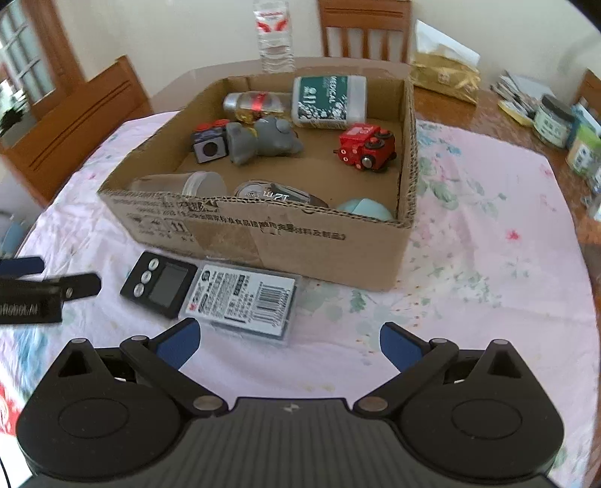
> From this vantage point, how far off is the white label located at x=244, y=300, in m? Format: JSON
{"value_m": 0.201}
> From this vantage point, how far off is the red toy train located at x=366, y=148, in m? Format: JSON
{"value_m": 0.228}
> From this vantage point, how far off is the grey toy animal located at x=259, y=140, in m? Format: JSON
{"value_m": 0.254}
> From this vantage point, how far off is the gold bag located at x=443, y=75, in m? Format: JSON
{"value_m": 0.346}
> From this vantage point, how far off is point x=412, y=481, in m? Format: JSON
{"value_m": 0.032}
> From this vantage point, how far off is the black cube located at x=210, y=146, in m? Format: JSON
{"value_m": 0.272}
